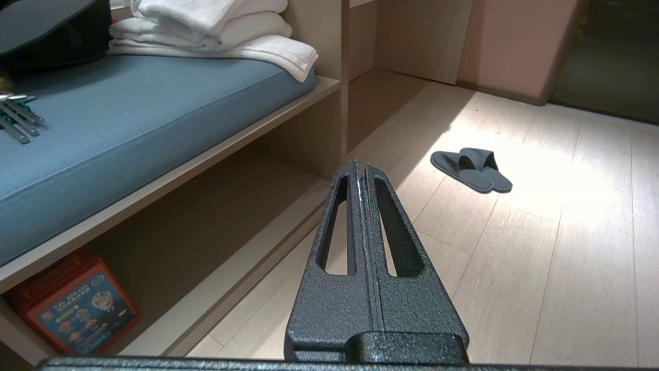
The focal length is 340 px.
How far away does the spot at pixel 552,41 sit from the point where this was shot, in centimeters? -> It's about 155.6 centimeters away.
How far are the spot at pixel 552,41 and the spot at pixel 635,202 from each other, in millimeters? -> Straight line: 851 millimeters.
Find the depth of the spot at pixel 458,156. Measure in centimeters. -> 130.3 centimeters or so.
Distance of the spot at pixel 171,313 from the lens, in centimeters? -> I'd estimate 74.9 centimeters.
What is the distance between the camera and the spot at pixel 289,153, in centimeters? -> Roughly 117.3 centimeters from the viewpoint.
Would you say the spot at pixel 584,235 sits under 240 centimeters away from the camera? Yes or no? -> yes
